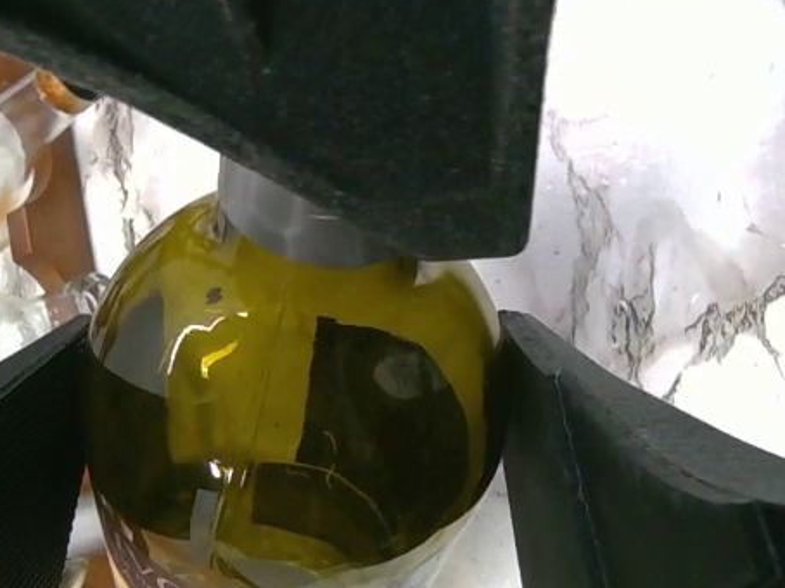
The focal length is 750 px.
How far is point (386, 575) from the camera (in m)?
0.114
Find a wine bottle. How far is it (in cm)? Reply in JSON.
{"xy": [294, 417], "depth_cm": 10.5}
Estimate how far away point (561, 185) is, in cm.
27.4
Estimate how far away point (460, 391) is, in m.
0.114
